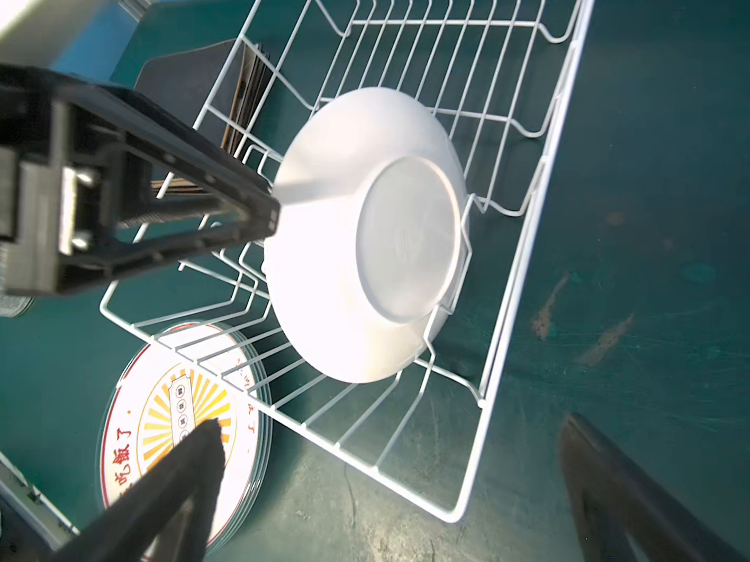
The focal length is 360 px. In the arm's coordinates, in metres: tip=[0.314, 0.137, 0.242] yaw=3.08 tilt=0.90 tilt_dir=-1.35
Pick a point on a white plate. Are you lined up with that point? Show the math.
White plate: pixel (364, 254)
Where the gripper would land, going straight down: (470, 398)
Gap right in the picture ≈ -0.040 m
Gap up in the picture ≈ 0.080 m
Picture right, in the arm's axes = (cos(yaw), sin(yaw)) = (cos(3.08), sin(3.08)) = (-0.998, 0.062)
Picture up, in the arm's axes = (-sin(yaw), cos(yaw)) = (-0.062, -0.998)
Move = gap right × picture right + gap up × picture up = -0.040 × (-0.998, 0.062) + 0.080 × (-0.062, -0.998) = (0.035, -0.082) m
Target = tip + move = (0.314, 0.137) + (0.035, -0.082) = (0.349, 0.055) m
Length of the move = √(0.035² + (-0.082)²) = 0.089 m
Lined up (within 0.02 m)? 0.089 ≥ 0.02, so no
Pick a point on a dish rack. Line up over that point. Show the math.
Dish rack: pixel (428, 40)
Where the gripper would land, going straight down: (470, 398)
Gap right in the picture ≈ -0.012 m
Gap up in the picture ≈ 0.359 m
Picture right, in the arm's axes = (cos(yaw), sin(yaw)) = (cos(3.08), sin(3.08)) = (-0.998, 0.062)
Picture up, in the arm's axes = (-sin(yaw), cos(yaw)) = (-0.062, -0.998)
Move = gap right × picture right + gap up × picture up = -0.012 × (-0.998, 0.062) + 0.359 × (-0.062, -0.998) = (-0.010, -0.359) m
Target = tip + move = (0.314, 0.137) + (-0.010, -0.359) = (0.304, -0.222) m
Length of the move = √((-0.010)² + (-0.359)²) = 0.359 m
Lined up before moving (within 0.02 m)? 0.359 ≥ 0.02, so no
